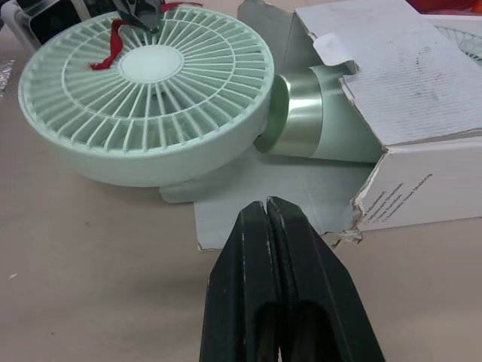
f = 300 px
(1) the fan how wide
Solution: Somewhere near 12.5 cm.
